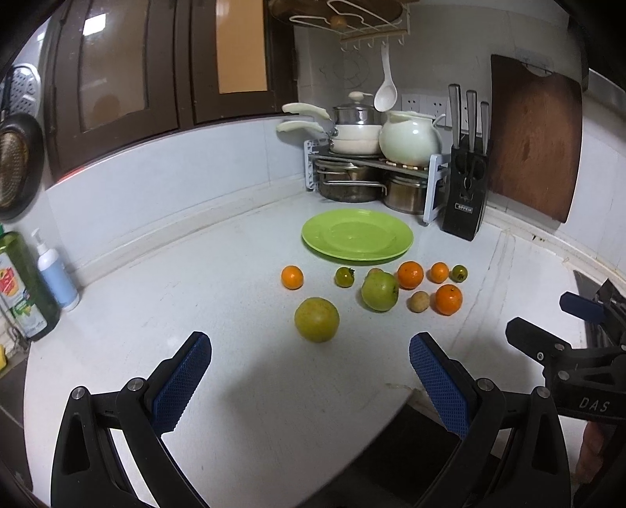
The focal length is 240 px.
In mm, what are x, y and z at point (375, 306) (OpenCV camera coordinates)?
(81, 52, 292)

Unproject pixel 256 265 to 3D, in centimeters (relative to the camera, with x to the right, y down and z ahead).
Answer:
(-9.4, 0.1, 41.1)

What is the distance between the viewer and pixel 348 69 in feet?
1.79

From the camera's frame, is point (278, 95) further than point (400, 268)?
Yes

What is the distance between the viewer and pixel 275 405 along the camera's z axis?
0.675 feet

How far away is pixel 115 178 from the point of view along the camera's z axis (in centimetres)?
36.9

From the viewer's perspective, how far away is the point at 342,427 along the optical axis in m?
0.18

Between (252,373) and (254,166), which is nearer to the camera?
(252,373)

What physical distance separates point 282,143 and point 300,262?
1.365 ft

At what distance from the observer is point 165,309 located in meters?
0.32

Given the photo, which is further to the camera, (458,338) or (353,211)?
(353,211)

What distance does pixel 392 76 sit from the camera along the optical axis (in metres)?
0.54

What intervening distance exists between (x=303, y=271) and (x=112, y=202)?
45.0 centimetres

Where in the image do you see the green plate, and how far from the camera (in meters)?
[357, 235], 0.477 meters

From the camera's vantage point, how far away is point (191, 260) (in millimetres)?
438

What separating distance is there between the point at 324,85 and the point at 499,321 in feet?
2.49

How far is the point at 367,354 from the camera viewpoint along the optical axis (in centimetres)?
25.2

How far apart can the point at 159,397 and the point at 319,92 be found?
81.4cm
